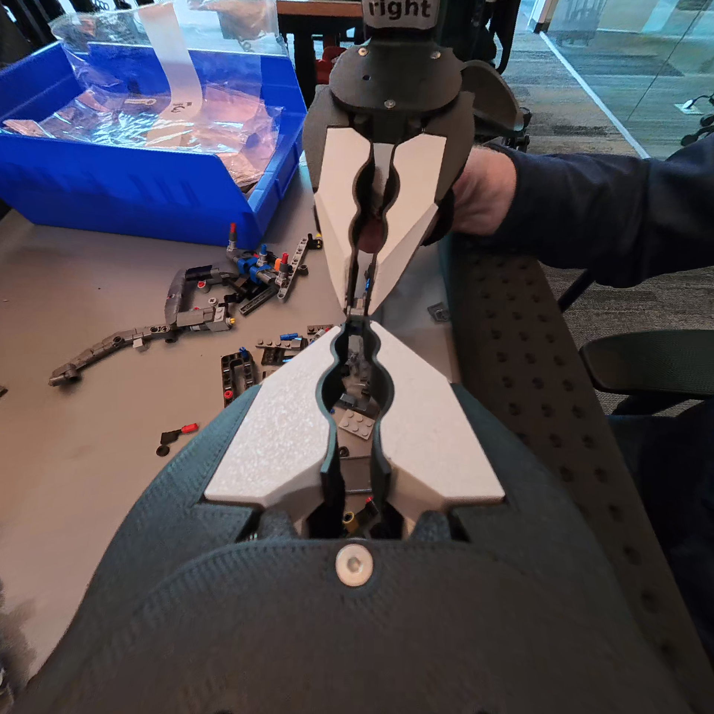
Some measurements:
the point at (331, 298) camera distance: 0.294 meters.
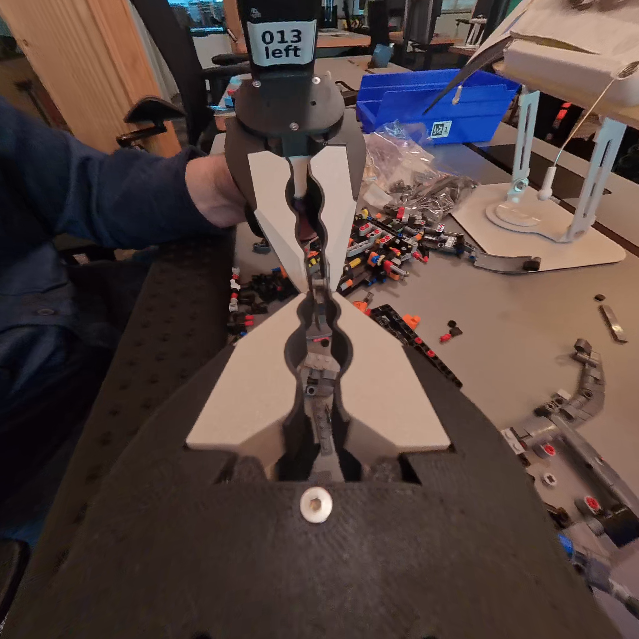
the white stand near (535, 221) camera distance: 0.373 meters.
